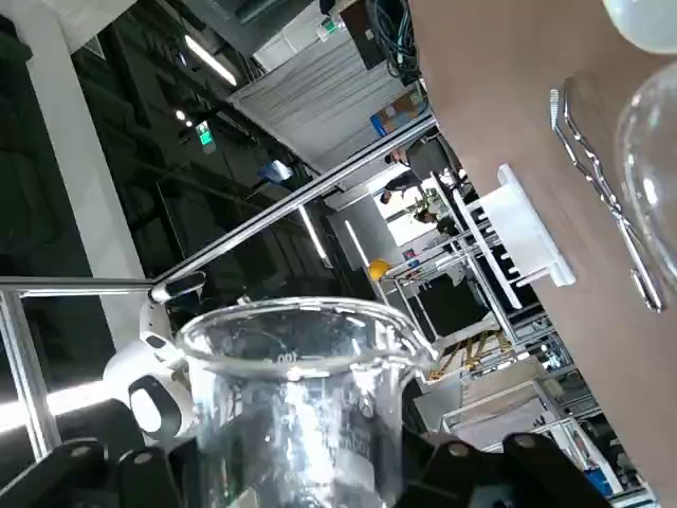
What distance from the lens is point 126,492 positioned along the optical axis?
88mm

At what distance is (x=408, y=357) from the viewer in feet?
0.34

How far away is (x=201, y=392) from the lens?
0.10 m

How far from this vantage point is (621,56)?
25.0cm

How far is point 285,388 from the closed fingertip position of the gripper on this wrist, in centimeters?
6.9

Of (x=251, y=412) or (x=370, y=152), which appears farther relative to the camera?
(x=370, y=152)

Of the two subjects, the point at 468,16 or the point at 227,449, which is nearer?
the point at 227,449

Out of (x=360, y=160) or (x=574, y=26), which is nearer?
(x=574, y=26)

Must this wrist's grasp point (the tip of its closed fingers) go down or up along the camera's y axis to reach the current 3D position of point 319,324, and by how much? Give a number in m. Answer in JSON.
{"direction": "up", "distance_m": 0.033}

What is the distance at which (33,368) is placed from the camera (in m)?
0.90

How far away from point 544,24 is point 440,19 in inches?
12.66

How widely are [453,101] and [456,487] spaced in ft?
2.74

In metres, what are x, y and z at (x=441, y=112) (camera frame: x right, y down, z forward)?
(0.258, -0.363, 1.035)

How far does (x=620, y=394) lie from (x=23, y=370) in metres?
1.20

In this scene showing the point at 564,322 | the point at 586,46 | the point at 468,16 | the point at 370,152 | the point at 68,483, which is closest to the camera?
the point at 68,483

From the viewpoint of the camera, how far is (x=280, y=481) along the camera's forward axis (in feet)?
0.30

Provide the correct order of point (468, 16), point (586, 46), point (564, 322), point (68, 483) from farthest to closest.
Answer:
point (564, 322) > point (468, 16) > point (586, 46) > point (68, 483)

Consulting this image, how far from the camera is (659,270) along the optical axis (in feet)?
1.12

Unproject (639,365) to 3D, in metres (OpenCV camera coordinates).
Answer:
(0.395, 0.145, 0.536)

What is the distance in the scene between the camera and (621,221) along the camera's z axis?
0.35 meters

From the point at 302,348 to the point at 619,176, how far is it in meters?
0.33

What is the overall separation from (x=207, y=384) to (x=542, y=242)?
66.5cm

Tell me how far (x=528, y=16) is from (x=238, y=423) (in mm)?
386

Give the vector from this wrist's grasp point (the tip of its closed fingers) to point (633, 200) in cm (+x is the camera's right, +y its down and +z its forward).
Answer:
(24.1, -9.9, 16.7)

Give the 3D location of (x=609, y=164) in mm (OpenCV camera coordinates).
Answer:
(222, -75, 335)

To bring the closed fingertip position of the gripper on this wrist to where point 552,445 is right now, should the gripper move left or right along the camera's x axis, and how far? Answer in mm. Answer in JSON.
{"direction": "right", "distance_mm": 58}

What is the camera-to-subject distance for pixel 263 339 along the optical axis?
0.13 m
